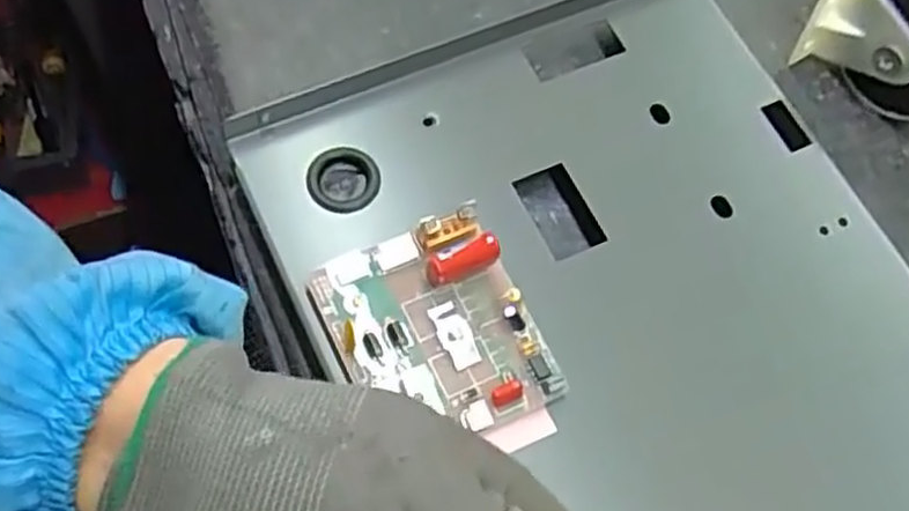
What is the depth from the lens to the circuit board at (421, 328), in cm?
30.7
